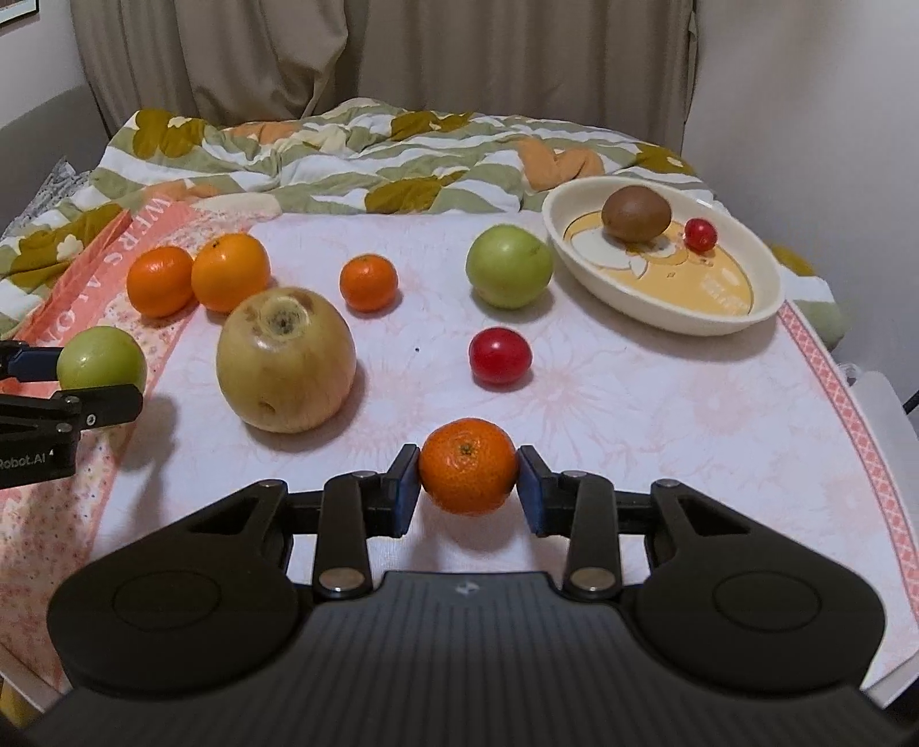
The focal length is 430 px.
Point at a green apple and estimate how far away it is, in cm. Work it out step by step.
Pixel: (509, 265)
Edges: (474, 241), (541, 293)
Apparent span = √((541 − 474)² + (293 − 241)²) = 85 px
True span ≈ 5.1 cm
Depth = focal length × true span ÷ apparent span = 430 × 5.1 ÷ 85 = 25.8 cm
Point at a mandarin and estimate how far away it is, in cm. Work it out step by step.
Pixel: (467, 462)
Edges: (467, 418), (467, 515)
Apparent span = 515 − 418 = 97 px
True span ≈ 3.1 cm
Depth = focal length × true span ÷ apparent span = 430 × 3.1 ÷ 97 = 13.7 cm
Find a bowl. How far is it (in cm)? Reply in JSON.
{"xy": [725, 289], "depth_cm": 29.2}
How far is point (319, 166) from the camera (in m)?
0.823
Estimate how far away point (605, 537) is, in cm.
6.9
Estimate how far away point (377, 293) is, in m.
0.258
